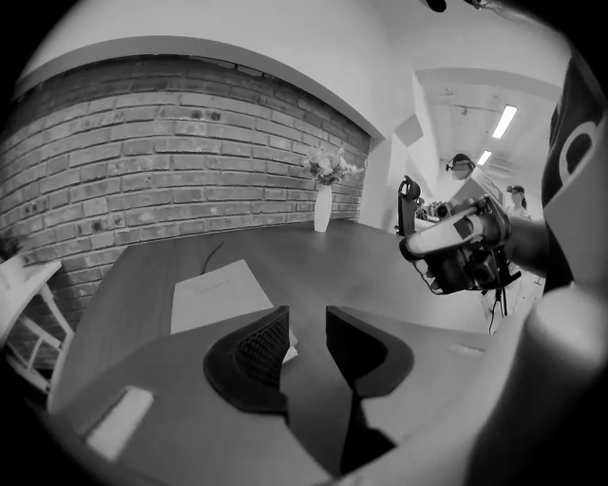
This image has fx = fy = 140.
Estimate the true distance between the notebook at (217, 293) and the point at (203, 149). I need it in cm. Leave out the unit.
49.1
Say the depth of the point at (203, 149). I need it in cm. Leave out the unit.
38.7
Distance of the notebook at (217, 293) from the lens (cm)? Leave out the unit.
22.1
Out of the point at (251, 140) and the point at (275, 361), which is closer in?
point at (275, 361)
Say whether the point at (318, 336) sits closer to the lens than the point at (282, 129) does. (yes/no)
Yes.
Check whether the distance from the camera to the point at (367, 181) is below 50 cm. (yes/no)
No.
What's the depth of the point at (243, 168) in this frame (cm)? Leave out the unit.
50.5
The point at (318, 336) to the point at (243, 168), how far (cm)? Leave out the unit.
59.6
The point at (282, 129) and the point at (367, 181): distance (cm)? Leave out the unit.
79.3
